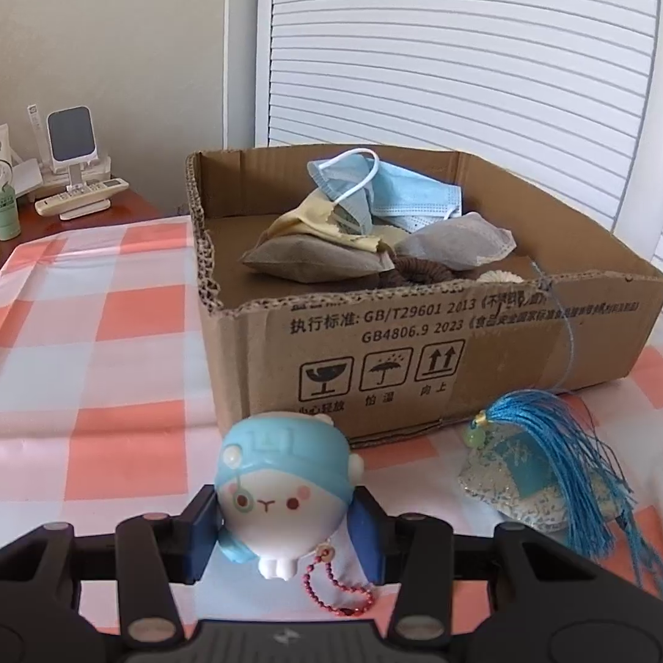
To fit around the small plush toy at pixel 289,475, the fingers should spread 41 millimeters.
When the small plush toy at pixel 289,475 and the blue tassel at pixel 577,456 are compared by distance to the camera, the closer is the small plush toy.
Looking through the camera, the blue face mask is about 344 millimeters away.
